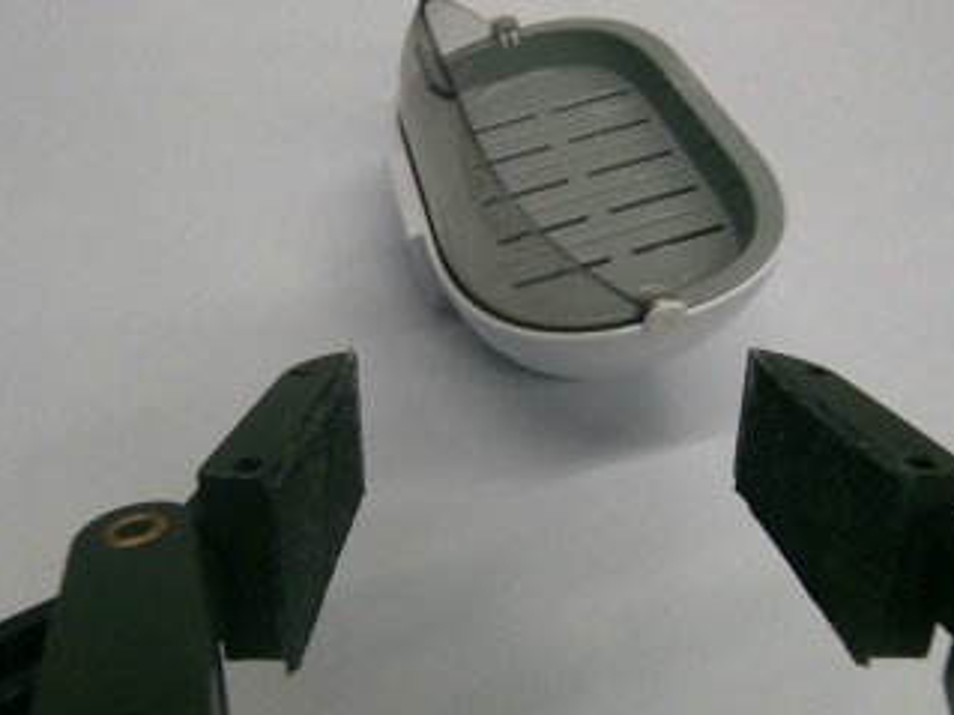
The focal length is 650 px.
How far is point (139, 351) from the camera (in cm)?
17.0
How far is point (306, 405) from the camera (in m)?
0.084
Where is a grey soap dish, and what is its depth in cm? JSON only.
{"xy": [587, 192], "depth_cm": 18.4}
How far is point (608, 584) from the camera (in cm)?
15.0
